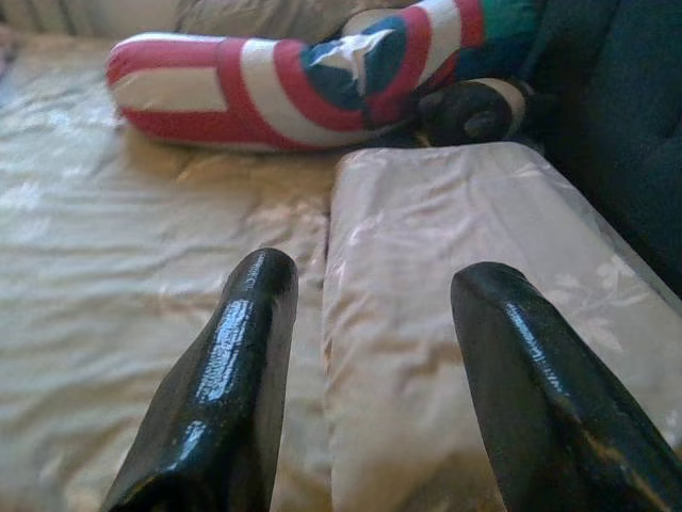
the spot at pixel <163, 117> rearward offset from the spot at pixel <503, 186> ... 173 millimeters.
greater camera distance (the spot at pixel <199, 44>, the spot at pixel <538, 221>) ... The spot at pixel <199, 44>.
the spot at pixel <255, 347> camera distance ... 65 millimeters.
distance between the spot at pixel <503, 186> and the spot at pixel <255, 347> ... 633 millimeters.
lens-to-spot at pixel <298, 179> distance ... 827 millimeters.
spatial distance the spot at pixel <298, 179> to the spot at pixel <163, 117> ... 278 millimeters.
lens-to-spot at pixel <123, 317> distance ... 535 millimeters.
